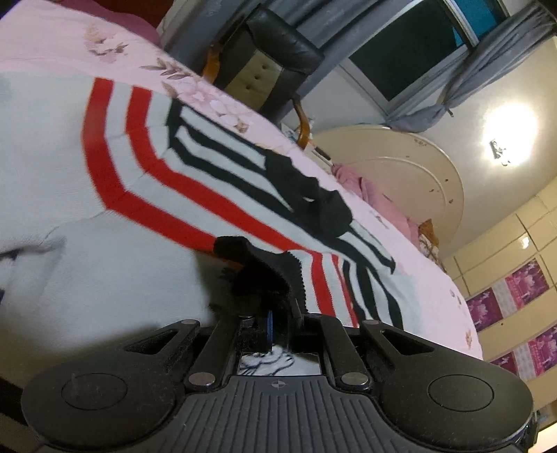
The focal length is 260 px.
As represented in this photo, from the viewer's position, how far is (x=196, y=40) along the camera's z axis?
1.012 m

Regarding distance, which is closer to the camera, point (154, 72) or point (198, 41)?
point (154, 72)

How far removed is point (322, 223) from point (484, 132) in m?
2.168

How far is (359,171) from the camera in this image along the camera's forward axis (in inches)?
71.52

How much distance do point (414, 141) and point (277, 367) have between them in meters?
1.906

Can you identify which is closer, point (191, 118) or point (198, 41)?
point (191, 118)

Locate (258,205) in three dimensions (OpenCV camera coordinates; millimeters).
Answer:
(-19, -34, 246)

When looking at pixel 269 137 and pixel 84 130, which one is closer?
pixel 84 130

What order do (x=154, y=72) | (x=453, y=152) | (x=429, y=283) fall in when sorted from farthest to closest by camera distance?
(x=453, y=152), (x=429, y=283), (x=154, y=72)

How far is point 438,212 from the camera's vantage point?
212.2 centimetres

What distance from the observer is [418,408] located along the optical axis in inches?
1.84

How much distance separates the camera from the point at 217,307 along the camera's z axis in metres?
0.161

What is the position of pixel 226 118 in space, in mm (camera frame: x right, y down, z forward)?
(-63, -147, 283)

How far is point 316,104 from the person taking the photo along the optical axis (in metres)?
1.501

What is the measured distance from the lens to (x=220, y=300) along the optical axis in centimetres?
16.6

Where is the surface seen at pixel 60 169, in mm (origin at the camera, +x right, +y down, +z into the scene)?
(-135, -44, 115)

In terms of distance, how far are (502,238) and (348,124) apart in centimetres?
230.6

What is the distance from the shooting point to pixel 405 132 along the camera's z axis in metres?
1.547

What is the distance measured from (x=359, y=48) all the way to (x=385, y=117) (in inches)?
20.97

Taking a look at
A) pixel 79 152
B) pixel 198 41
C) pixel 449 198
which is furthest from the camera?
pixel 449 198

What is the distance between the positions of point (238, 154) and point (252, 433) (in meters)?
0.258

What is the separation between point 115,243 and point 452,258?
3.366 m

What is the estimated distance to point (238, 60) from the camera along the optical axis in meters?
0.975
